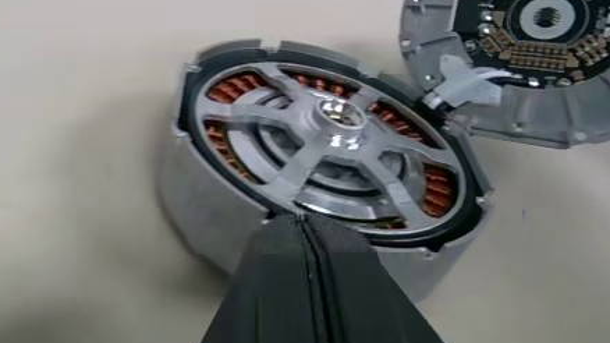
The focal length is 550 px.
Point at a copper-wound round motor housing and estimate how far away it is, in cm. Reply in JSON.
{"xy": [287, 128], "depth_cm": 14.8}
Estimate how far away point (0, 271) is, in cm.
12.6
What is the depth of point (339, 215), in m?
0.127
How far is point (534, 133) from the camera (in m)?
0.160
